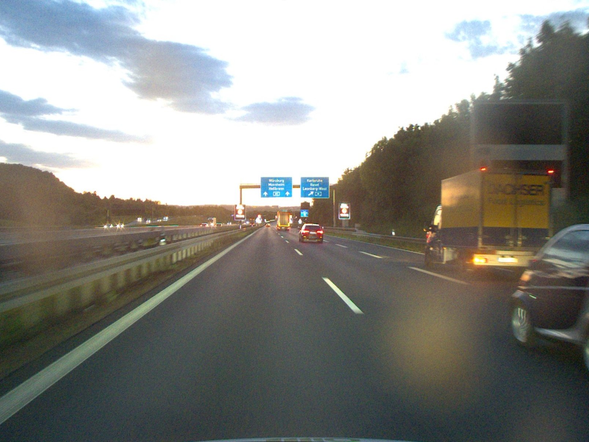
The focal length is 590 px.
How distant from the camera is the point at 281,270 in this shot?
1827cm

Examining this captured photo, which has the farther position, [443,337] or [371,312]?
[371,312]

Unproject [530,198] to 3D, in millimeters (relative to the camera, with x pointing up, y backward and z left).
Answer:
(569, -15726, -6181)

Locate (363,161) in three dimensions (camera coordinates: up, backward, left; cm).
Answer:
(691, -7230, -831)

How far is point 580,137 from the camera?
35.5 meters

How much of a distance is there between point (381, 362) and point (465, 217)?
12.1 m

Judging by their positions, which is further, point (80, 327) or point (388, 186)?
point (388, 186)

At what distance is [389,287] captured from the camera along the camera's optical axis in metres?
14.2

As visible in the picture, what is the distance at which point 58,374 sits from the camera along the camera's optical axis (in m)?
5.75

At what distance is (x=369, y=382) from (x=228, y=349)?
2.06 m

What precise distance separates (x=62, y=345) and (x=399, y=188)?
64976 mm

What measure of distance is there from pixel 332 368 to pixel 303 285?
8123 mm

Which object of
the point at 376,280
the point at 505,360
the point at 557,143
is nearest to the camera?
the point at 505,360

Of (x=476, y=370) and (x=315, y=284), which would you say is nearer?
(x=476, y=370)

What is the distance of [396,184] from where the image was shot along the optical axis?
2787 inches

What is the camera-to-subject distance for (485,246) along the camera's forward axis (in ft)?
52.7

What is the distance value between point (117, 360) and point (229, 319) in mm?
3058

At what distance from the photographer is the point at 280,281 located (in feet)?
49.1

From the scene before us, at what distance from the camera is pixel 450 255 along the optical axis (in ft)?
63.1

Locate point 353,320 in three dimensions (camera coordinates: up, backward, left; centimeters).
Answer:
(-149, -938, -93)

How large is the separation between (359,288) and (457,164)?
34.9m

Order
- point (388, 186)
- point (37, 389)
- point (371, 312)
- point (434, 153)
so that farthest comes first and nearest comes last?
point (388, 186), point (434, 153), point (371, 312), point (37, 389)

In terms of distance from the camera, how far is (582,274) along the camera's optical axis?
20.8 feet
